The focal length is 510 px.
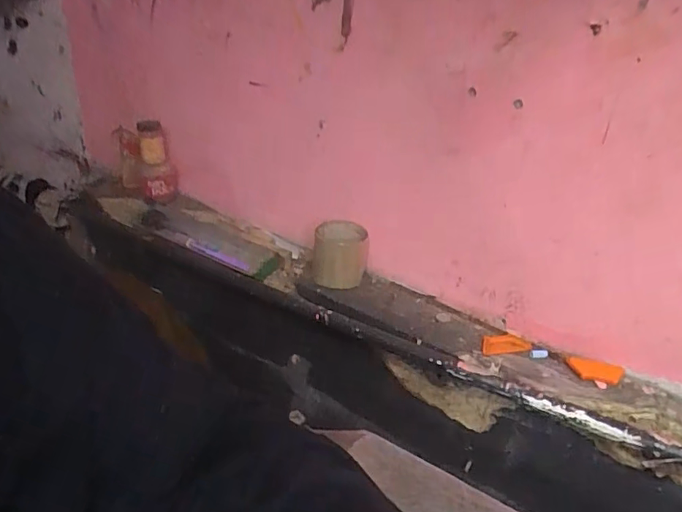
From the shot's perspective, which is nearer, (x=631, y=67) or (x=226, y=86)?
(x=631, y=67)

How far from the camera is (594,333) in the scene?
71.5 centimetres

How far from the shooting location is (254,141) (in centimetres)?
112.0

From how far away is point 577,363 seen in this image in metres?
0.714

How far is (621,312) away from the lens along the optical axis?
68.2cm

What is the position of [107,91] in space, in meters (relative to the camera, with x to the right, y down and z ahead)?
(-0.595, -0.420, 1.306)

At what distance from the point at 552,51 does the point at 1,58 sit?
5.031ft

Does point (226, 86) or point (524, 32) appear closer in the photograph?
point (524, 32)

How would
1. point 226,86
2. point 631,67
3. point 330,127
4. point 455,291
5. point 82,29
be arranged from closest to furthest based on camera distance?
point 631,67 → point 455,291 → point 330,127 → point 226,86 → point 82,29

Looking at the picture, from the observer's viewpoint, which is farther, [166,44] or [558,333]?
[166,44]

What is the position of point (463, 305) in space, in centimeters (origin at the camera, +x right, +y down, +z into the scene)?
(19.8, 8.0, 83.2)

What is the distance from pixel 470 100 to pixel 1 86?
1.451 meters

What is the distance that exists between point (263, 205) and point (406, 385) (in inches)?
23.19

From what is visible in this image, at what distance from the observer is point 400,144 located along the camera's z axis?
878 millimetres

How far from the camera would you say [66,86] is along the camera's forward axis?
1372 millimetres

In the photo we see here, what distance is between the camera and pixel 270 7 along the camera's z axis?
85.7 centimetres

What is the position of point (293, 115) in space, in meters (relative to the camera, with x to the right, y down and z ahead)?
(-0.090, -0.264, 0.967)

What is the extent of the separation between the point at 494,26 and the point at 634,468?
571 mm

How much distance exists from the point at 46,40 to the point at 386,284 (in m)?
1.134

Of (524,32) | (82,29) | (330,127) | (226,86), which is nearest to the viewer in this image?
(524,32)

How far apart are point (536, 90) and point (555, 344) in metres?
0.361

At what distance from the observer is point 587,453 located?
66.2cm

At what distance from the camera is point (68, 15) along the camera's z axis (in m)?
1.258
